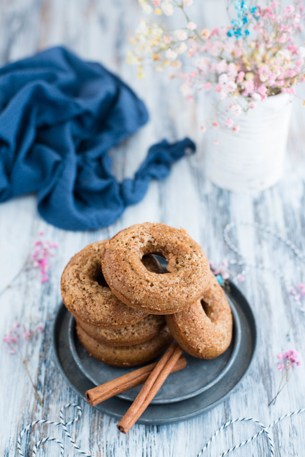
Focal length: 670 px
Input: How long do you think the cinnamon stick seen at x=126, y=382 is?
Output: 8 centimetres.
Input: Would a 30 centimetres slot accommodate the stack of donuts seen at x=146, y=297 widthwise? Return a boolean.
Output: True
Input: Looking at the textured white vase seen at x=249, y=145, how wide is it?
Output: 9 centimetres.
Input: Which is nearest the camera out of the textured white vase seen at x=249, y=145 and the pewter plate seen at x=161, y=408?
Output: The pewter plate.
